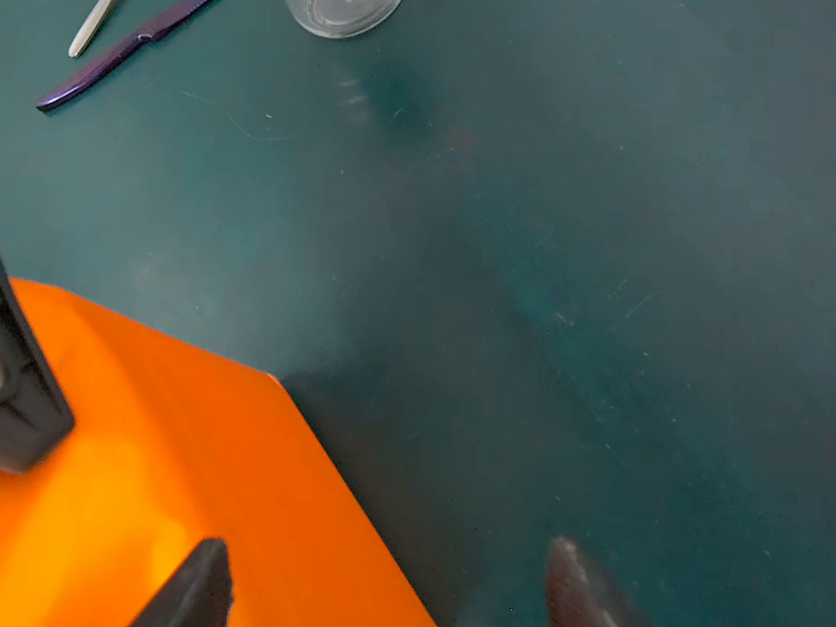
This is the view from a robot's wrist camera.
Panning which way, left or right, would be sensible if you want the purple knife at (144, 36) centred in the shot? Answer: left
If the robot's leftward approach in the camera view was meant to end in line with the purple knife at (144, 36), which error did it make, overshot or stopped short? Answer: stopped short
